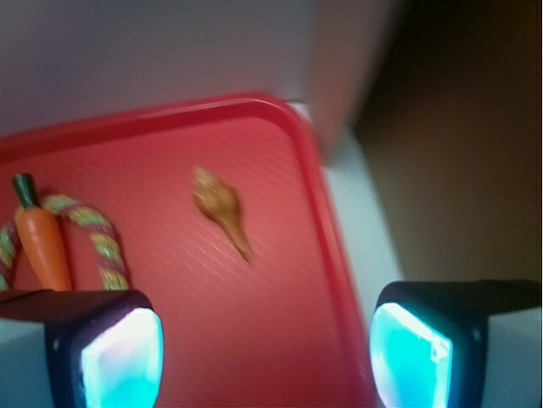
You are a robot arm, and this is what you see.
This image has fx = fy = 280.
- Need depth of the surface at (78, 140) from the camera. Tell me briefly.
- The range from the camera to the surface at (78, 140) is 25.7 centimeters.
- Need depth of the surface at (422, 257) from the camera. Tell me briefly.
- The range from the camera to the surface at (422, 257) is 20.3 centimeters.
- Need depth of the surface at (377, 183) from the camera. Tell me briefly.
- The range from the camera to the surface at (377, 183) is 24.4 centimeters.
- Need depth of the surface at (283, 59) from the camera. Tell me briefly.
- The range from the camera to the surface at (283, 59) is 24.1 centimeters.
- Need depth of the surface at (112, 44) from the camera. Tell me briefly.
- The range from the camera to the surface at (112, 44) is 19.9 centimeters.
